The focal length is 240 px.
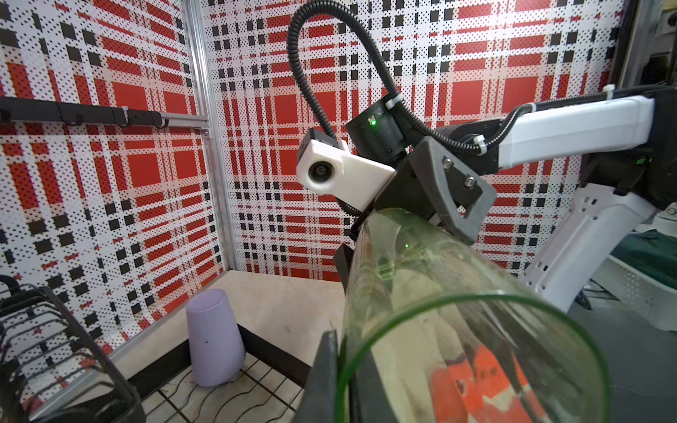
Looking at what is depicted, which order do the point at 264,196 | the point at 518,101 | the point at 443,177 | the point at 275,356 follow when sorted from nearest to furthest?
1. the point at 443,177
2. the point at 275,356
3. the point at 518,101
4. the point at 264,196

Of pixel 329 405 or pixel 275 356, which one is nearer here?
pixel 329 405

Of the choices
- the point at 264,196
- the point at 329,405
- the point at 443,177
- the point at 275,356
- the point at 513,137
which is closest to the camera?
the point at 329,405

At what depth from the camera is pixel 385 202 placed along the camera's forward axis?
0.681ft

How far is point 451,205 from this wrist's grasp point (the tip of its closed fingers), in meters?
0.10

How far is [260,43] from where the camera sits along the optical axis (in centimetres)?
64.8

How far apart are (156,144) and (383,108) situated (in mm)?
599

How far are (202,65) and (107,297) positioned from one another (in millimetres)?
601

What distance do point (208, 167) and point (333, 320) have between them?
57.8 cm

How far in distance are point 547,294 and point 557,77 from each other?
0.47 m

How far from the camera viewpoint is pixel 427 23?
0.55 meters

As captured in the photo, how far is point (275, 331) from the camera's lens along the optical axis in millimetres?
541

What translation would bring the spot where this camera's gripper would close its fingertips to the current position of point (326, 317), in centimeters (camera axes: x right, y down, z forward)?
(-3.8, 19.6, 48.2)

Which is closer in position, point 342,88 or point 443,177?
point 443,177

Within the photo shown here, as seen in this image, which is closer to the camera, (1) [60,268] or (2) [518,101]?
(1) [60,268]

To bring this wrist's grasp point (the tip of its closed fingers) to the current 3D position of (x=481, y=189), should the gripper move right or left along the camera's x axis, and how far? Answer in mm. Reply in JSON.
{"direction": "right", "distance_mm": 101}

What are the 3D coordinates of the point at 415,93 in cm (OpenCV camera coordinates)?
(18.5, -27.3, 59.6)

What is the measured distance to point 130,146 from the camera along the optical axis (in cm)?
53.5

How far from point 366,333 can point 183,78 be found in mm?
819

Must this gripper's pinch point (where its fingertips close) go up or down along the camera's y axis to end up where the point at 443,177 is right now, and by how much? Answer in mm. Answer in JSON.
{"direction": "up", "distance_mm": 70}

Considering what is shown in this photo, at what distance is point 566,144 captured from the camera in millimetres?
287

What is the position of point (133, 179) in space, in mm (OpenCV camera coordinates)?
(-482, -64, 546)

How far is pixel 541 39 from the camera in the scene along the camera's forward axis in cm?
51.9

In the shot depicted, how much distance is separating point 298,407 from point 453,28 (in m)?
0.70

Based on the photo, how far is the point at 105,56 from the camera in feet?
1.56

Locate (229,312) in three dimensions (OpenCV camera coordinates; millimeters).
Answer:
(-196, 168, 411)

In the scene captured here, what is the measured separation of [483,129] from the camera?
0.907 ft
